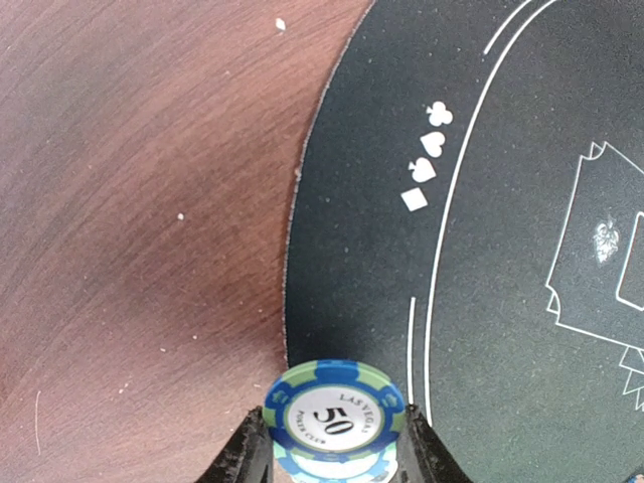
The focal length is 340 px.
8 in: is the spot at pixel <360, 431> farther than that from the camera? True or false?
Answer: false
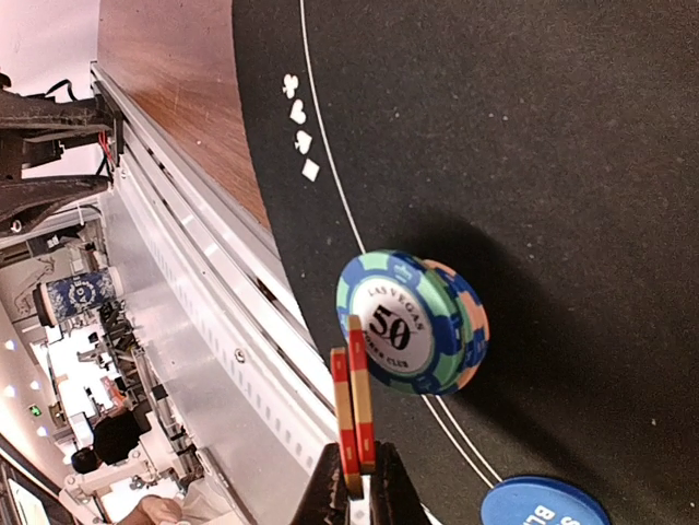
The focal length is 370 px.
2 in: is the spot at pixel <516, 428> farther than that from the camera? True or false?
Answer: true
